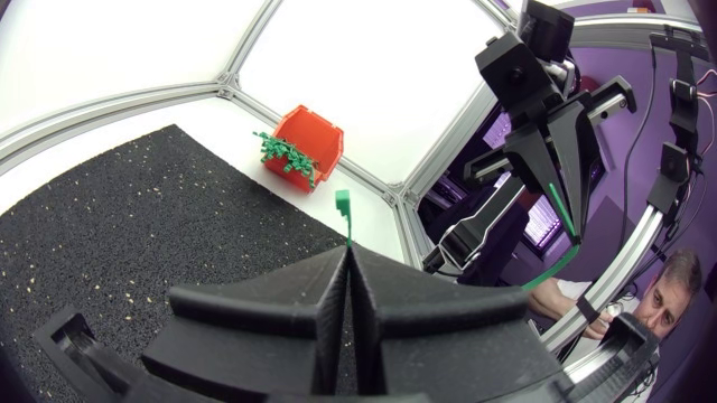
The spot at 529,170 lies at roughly 15 centimetres from the camera.
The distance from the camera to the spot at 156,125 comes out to 39 centimetres.
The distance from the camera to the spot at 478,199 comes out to 102 centimetres.
